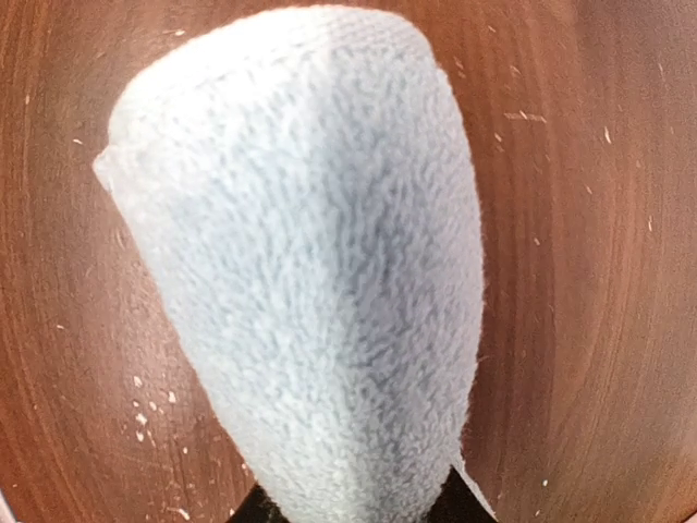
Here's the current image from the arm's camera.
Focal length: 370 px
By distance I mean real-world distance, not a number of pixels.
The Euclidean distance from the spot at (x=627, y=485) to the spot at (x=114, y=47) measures 13.0 inches.
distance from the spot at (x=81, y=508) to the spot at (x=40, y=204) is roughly 5.3 inches
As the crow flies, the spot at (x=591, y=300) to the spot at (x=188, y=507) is 7.2 inches.
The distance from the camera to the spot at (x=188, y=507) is 4.5 inches.
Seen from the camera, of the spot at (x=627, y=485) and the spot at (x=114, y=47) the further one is the spot at (x=627, y=485).
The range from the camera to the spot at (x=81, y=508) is 4.3 inches.
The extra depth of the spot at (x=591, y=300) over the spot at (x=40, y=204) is 1.3 inches.
